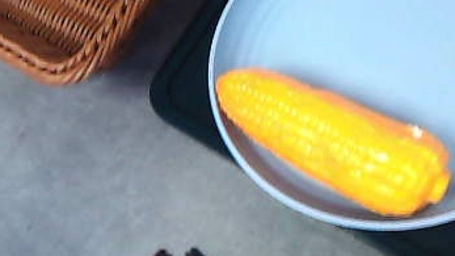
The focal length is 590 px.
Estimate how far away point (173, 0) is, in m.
0.435
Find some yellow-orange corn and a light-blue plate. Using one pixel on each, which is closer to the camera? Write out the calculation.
Yellow-orange corn: at (384, 164), depth ≈ 29.1 cm
Light-blue plate: at (420, 8), depth ≈ 36.0 cm
Depths: 29.1 < 36.0
Closer to the camera: yellow-orange corn
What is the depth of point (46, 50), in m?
0.414
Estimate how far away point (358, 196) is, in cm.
30.4
